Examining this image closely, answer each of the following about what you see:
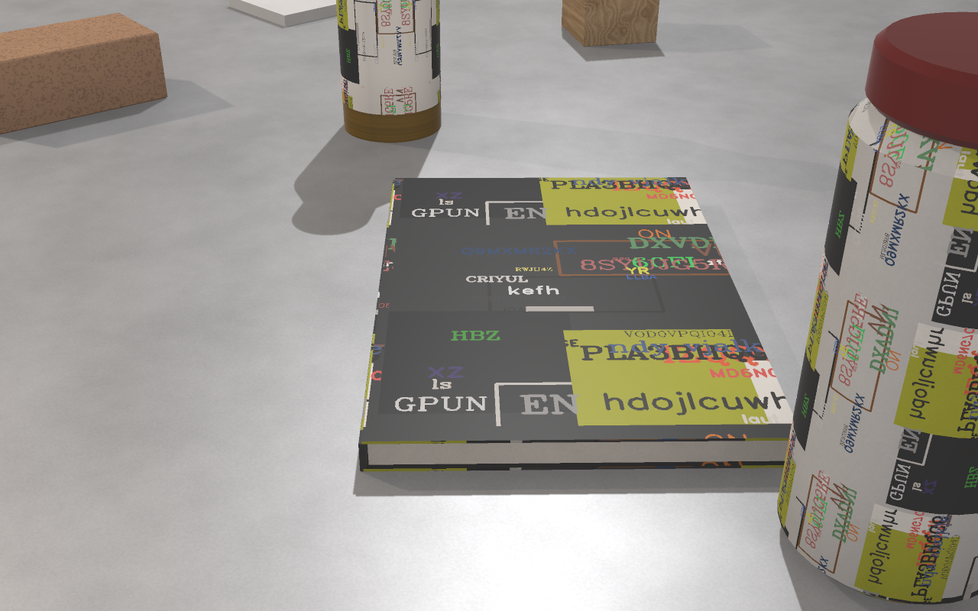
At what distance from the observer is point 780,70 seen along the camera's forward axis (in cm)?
65.8

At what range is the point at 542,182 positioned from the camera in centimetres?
48.2

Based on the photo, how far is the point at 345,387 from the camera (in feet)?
1.19

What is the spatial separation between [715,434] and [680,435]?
0.035 ft

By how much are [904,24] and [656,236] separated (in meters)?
0.20

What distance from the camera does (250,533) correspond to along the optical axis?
0.985 feet

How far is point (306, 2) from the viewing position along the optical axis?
2.485 feet

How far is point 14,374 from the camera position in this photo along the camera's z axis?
14.46 inches

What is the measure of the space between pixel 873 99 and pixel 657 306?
16.2cm

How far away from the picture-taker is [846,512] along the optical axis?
268mm

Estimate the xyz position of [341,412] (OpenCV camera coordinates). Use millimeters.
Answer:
(-48, 35, 350)

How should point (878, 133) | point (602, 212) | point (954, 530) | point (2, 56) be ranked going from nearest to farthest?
point (878, 133) → point (954, 530) → point (602, 212) → point (2, 56)

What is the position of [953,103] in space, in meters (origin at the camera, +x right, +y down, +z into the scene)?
(0.093, -0.040, 0.215)

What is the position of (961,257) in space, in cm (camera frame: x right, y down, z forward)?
(9.8, -1.0, 22.5)

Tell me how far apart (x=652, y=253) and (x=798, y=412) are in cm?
15.2

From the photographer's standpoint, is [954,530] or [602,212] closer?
[954,530]

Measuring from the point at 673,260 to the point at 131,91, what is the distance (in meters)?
0.34

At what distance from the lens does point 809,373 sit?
0.27m

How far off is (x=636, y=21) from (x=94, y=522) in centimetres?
50.7

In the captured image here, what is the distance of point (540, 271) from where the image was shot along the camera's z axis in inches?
16.14

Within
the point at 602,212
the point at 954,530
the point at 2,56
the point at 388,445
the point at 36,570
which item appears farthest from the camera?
the point at 2,56

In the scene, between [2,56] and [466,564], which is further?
[2,56]
